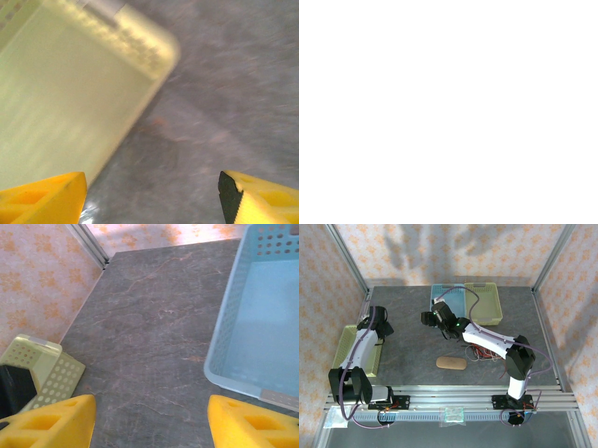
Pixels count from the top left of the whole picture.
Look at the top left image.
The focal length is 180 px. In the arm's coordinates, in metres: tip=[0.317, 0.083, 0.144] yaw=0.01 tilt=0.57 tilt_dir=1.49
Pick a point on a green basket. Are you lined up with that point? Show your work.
Green basket: pixel (70, 93)
Where the gripper would land: (145, 153)
Error right in the image ≈ -0.093 m
Error up in the image ≈ 0.076 m
Image right, in the arm's axes = (cos(yaw), sin(yaw)) = (cos(0.01), sin(0.01)) = (1.000, 0.010)
Image up, in the arm's axes = (-sin(yaw), cos(yaw)) = (-0.010, 1.000)
Move = error right × image right + error up × image up = -0.093 × (1.000, 0.010) + 0.076 × (-0.010, 1.000) = (-0.094, 0.075) m
New position = tip + move = (0.317, 0.083) + (-0.094, 0.075) = (0.223, 0.158) m
Length of the move = √((-0.094)² + 0.075²) = 0.120 m
Lined up (within 0.02 m)? 0.120 ≥ 0.02, so no
